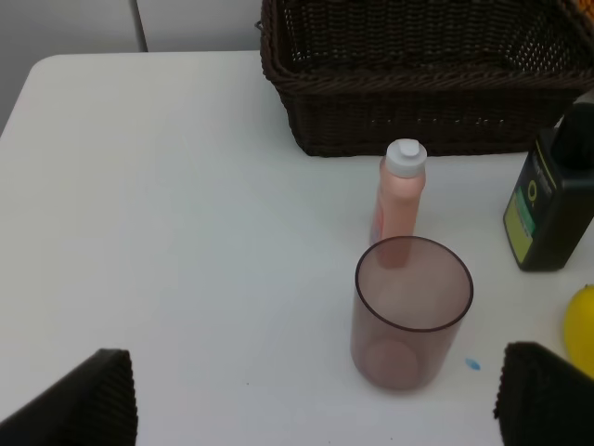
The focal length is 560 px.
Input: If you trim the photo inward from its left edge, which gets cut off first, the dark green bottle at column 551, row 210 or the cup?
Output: the cup
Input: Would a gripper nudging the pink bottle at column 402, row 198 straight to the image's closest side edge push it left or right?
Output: right
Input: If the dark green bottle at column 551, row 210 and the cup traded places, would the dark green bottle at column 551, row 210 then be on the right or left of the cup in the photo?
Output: left
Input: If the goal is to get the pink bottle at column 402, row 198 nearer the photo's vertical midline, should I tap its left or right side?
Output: right
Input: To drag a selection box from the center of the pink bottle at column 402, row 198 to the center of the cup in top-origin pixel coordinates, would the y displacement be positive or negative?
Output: positive
